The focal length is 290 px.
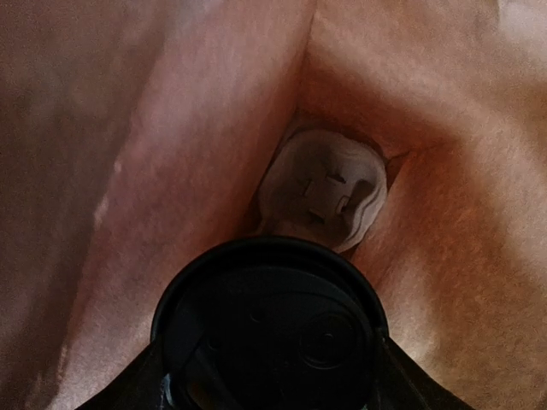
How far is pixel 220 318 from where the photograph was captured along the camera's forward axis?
0.09 m

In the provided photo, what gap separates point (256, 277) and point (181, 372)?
0.04 m

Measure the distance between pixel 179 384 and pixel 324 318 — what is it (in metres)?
0.05

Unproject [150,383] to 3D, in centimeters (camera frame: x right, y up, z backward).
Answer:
(-3.4, -5.4, -7.1)

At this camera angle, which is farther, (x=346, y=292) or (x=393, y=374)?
(x=346, y=292)

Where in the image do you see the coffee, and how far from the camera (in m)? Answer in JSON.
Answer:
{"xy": [269, 329], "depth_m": 0.084}

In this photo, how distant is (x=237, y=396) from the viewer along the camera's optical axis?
0.08 metres

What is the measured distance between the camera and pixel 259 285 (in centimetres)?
8.8

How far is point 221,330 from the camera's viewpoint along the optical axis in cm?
8.3

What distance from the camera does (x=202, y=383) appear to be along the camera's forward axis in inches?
3.02

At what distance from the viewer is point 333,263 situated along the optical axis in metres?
0.09

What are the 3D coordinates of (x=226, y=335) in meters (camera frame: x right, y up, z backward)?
(-0.012, -0.040, -0.083)

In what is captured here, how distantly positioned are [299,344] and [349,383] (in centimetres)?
2.0

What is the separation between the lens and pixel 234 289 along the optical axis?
87 mm

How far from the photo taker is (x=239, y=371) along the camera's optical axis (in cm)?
7.9

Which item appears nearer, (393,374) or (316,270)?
(393,374)
